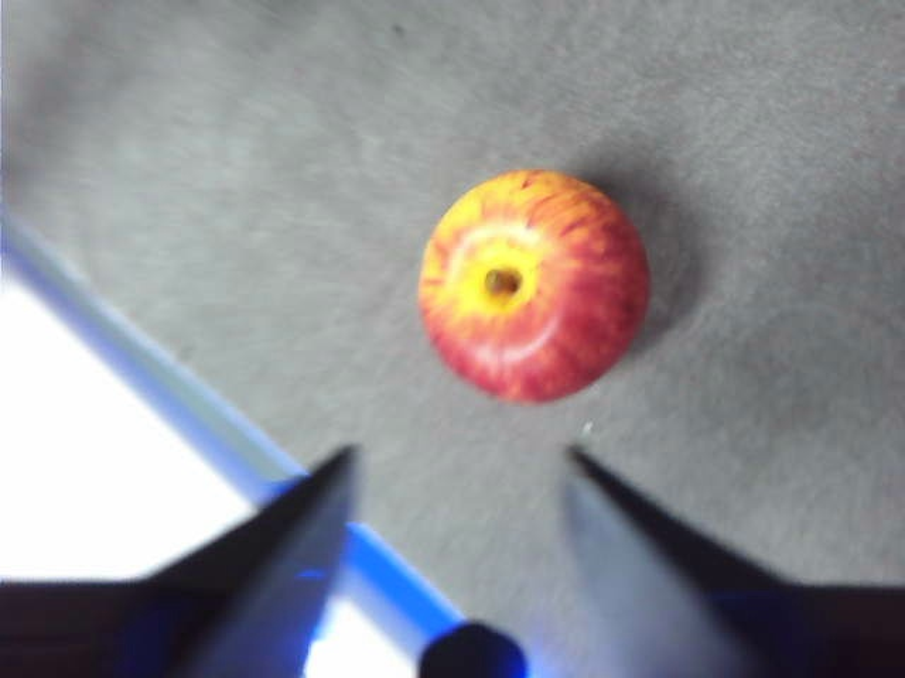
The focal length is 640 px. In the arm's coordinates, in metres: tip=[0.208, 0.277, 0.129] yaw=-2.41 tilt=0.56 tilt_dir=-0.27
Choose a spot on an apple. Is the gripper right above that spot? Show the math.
Apple: pixel (535, 281)
Where the gripper would land: (560, 431)
Offset right in the picture ≈ 0.004 m
Offset up in the picture ≈ 0.048 m
Picture right, in the arm's axes = (cos(yaw), sin(yaw)) = (cos(-2.41), sin(-2.41)) = (-0.744, -0.668)
Picture up, in the arm's axes = (-sin(yaw), cos(yaw)) = (0.668, -0.744)
Move = offset right · picture right + offset up · picture up = 0.004 · (-0.744, -0.668) + 0.048 · (0.668, -0.744) = (0.029, -0.038) m
Target = tip + move = (0.208, 0.277) + (0.029, -0.038) = (0.237, 0.239) m
Distance to move = √(0.029² + (-0.038)²) = 0.048 m
Lined up (within 0.02 m)? 0.048 ≥ 0.02, so no
